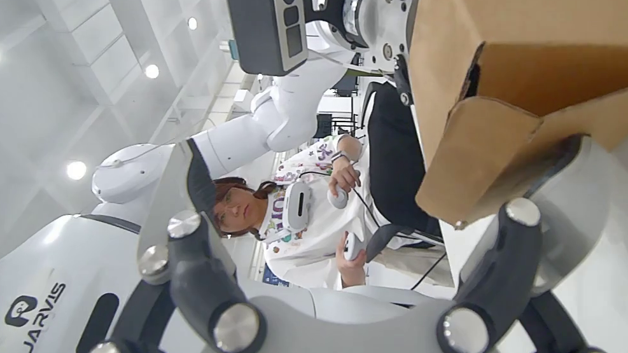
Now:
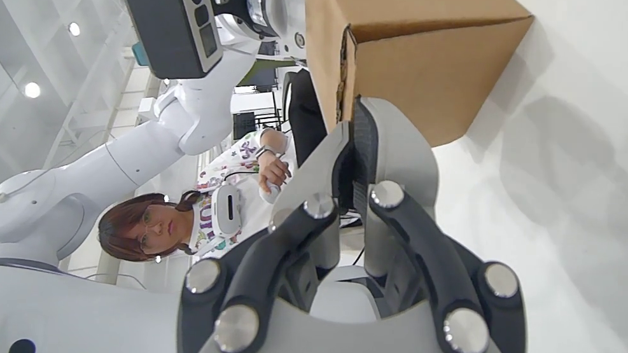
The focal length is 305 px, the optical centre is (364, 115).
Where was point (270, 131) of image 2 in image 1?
[347, 138]
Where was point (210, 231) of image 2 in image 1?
[280, 222]
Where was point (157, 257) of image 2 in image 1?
[228, 236]
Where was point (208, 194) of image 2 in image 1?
[283, 187]
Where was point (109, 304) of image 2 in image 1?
hidden
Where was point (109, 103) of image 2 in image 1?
[211, 91]
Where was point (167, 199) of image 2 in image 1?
[247, 184]
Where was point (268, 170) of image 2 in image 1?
[340, 174]
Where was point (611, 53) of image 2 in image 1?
out of view
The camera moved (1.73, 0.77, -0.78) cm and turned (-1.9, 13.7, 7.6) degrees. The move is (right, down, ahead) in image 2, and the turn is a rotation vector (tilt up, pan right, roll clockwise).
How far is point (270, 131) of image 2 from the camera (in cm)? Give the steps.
Same point in image 1: (347, 138)
Lens distortion: small
Without the rotation = (347, 138) rotated by (1.9, -13.7, -7.6) degrees = (274, 136)
Disparity in y = 136 - 131 = 5 px, too small to triangulate
Estimated depth ~ 98.1 cm
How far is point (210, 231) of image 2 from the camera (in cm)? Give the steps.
Same point in image 1: (280, 222)
Lens distortion: small
Without the rotation = (280, 222) rotated by (1.9, -13.7, -7.6) degrees = (212, 236)
Disparity in y = 236 - 231 = 5 px, too small to triangulate
Estimated depth ~ 90.4 cm
